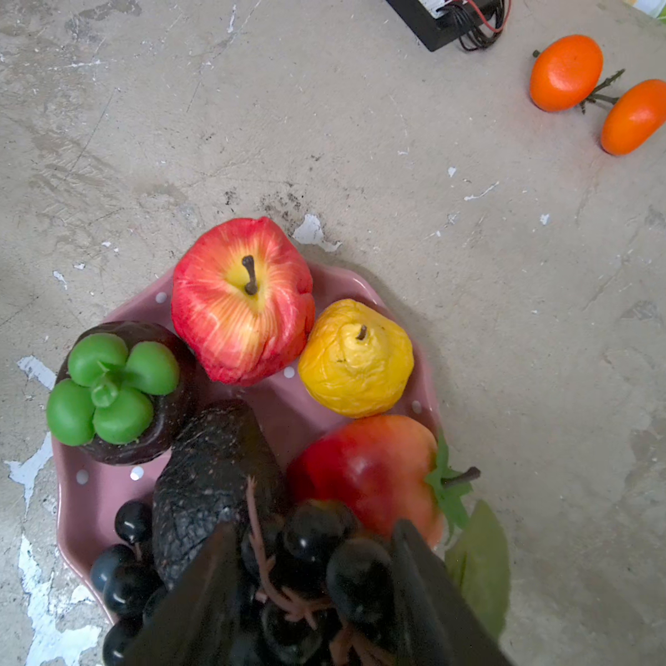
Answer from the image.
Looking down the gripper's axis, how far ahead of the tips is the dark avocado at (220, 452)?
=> 0.058 m.
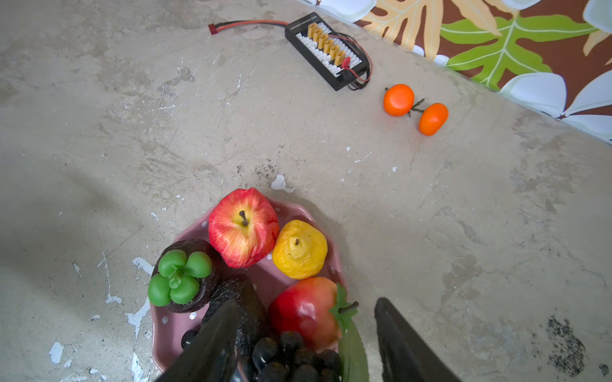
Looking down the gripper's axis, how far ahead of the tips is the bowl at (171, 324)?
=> 0.073 m.
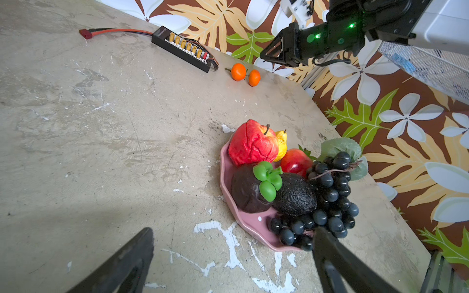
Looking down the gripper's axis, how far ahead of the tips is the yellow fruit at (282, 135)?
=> 0.194 m.
